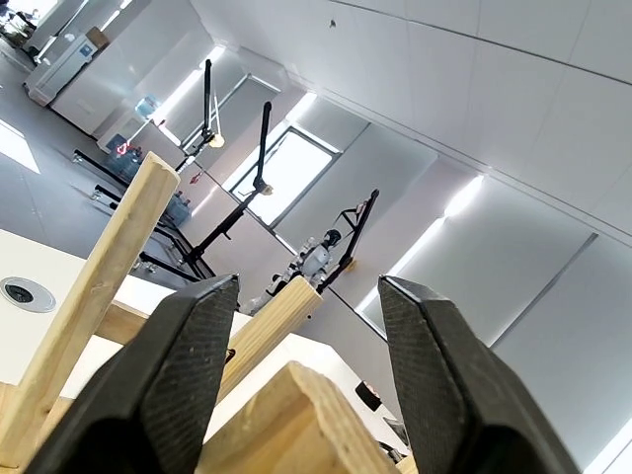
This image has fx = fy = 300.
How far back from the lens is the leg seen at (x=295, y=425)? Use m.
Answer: 0.062 m.
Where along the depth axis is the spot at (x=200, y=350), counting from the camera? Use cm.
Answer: 7.3 cm.
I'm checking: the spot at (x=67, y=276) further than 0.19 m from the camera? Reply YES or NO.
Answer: YES.
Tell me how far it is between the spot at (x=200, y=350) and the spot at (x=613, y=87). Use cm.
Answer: 225.1 cm.
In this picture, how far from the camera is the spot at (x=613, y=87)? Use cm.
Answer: 147.6 cm.
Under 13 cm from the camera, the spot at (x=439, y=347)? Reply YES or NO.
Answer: YES.
